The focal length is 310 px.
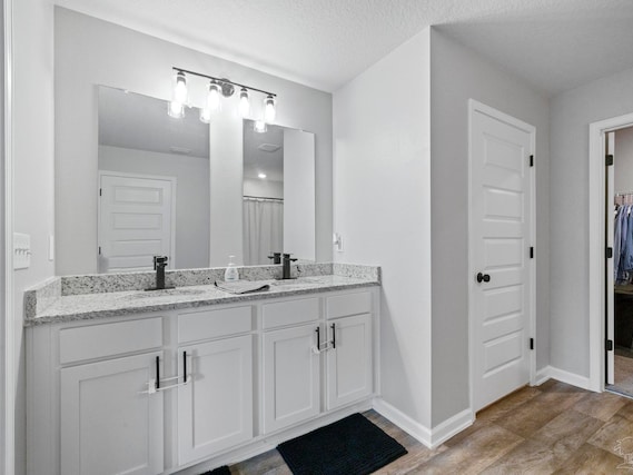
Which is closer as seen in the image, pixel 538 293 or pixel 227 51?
pixel 227 51

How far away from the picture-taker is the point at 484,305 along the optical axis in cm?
206

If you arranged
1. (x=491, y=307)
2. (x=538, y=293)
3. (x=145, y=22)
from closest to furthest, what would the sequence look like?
(x=145, y=22) < (x=491, y=307) < (x=538, y=293)

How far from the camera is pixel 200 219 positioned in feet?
6.68

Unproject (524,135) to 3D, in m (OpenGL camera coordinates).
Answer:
(1.61, 0.79, -2.35)

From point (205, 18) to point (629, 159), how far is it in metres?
4.36

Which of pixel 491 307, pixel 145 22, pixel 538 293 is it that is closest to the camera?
pixel 145 22

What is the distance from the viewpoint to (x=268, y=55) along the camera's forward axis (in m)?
2.03

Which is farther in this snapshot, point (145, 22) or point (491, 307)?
point (491, 307)

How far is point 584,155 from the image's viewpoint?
240 cm

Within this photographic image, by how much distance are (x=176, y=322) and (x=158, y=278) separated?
0.48m

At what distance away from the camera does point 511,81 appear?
2.26 meters

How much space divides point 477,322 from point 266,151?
1.89 metres

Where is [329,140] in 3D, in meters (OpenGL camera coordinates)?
(0.11, 0.80, -2.55)

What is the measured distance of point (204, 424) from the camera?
1498 mm

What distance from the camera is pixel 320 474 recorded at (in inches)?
60.7

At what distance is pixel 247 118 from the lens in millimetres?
2165

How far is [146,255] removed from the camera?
1.87 metres

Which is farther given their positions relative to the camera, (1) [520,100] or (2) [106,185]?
(1) [520,100]

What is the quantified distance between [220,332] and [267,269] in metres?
0.75

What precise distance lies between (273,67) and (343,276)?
5.29ft

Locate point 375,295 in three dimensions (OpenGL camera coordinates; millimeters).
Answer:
(407, -399, -2106)

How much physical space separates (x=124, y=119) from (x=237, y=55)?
0.83m
